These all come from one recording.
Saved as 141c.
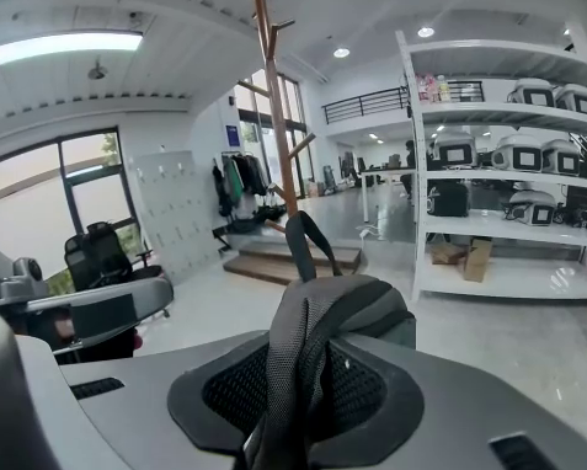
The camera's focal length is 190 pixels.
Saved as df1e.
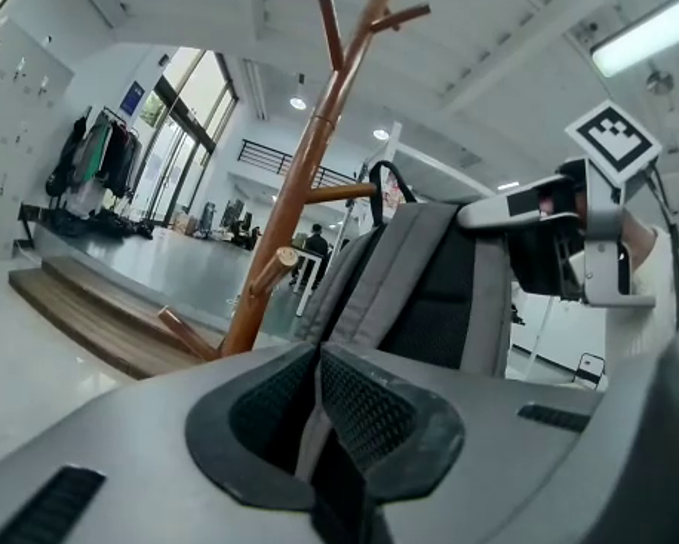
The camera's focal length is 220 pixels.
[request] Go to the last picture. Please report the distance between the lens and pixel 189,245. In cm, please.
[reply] About 373 cm.
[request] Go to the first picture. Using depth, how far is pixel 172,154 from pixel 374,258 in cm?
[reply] About 294 cm.
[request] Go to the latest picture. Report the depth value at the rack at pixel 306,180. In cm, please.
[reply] About 22 cm.
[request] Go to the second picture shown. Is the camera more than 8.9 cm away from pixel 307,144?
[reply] Yes.
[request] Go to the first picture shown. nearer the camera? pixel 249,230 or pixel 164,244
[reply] Pixel 164,244.
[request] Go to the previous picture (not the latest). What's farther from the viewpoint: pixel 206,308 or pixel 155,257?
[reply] Pixel 155,257.
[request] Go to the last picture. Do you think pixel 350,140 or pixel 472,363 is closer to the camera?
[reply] Pixel 472,363.
